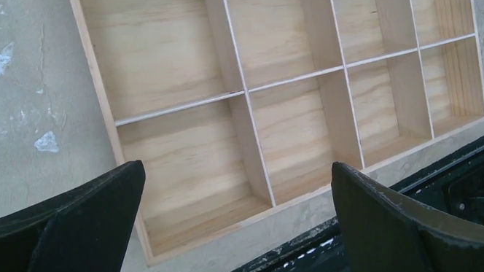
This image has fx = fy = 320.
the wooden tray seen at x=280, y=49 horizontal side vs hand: Right.
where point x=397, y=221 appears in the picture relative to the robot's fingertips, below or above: Below.
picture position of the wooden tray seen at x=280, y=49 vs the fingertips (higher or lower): Higher.
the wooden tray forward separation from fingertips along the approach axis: 0.20 meters.
